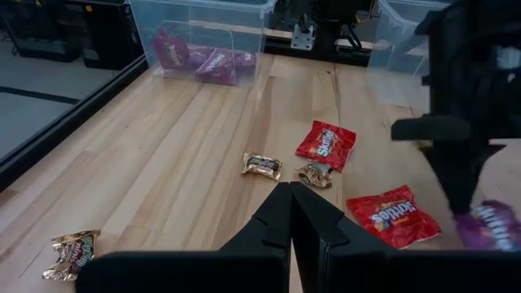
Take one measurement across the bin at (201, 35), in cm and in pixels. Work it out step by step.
True size ≈ 22.4 cm
Edge pixels: (142, 43), (264, 43)
Size in the image = 264 − 142 = 122 px
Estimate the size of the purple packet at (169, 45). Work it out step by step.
True size ≈ 7.4 cm
Edge pixels: (162, 28), (179, 68)
Size in the image = √((179 − 162)² + (68 − 28)²) = 43 px
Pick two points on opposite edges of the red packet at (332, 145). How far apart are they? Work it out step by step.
True size ≈ 6.6 cm
Edge pixels: (307, 136), (349, 152)
Size in the image = √((349 − 307)² + (152 − 136)²) = 45 px
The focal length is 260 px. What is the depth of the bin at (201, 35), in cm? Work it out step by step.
Distance from the camera = focal length × true size / size in the image = 260 × 22.4 / 122 = 47.7 cm
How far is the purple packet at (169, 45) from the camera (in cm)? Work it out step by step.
Distance from the camera = focal length × true size / size in the image = 260 × 7.4 / 43 = 44.7 cm
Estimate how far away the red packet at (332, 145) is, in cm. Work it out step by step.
Distance from the camera = focal length × true size / size in the image = 260 × 6.6 / 45 = 38.1 cm
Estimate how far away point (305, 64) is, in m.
0.614
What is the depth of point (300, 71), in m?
0.585
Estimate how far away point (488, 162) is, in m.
0.392
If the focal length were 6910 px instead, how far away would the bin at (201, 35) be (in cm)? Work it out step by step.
Distance from the camera = focal length × true size / size in the image = 6910 × 22.4 / 122 = 1268.7 cm
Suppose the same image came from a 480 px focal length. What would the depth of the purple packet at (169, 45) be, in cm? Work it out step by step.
Distance from the camera = focal length × true size / size in the image = 480 × 7.4 / 43 = 82.6 cm
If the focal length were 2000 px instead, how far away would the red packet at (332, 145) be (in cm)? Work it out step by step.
Distance from the camera = focal length × true size / size in the image = 2000 × 6.6 / 45 = 293.3 cm
